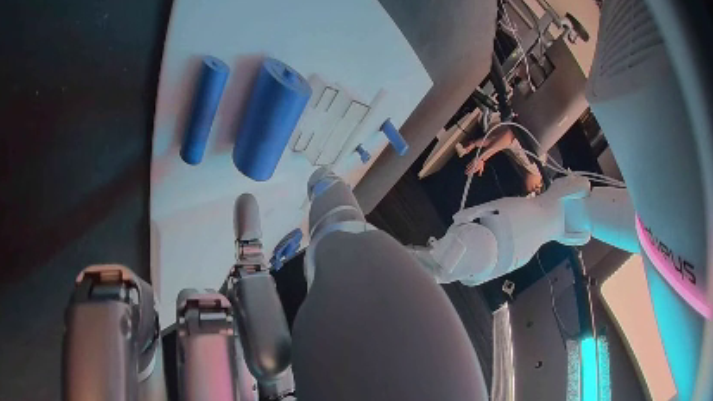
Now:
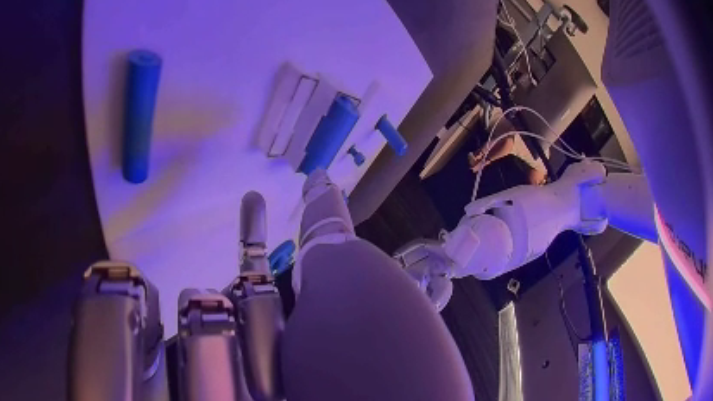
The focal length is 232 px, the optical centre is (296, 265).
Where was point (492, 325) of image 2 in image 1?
[487, 326]
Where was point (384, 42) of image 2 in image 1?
[391, 57]
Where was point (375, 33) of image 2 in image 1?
[384, 51]
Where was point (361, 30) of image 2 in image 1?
[373, 48]
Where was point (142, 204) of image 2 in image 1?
[187, 184]
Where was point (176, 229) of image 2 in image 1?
[210, 208]
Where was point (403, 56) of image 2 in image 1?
[406, 68]
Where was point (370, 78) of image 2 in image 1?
[378, 87]
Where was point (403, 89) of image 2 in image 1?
[405, 96]
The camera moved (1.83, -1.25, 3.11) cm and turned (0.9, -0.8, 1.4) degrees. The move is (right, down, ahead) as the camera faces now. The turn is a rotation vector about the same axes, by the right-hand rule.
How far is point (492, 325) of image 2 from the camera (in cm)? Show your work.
In image 1: (487, 326)
Lens distortion: too large to triangulate
Depth by eye ≈ 209.4 cm
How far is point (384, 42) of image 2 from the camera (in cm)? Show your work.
In image 1: (391, 57)
Lens distortion: too large to triangulate
Depth by eye ≈ 15.5 cm
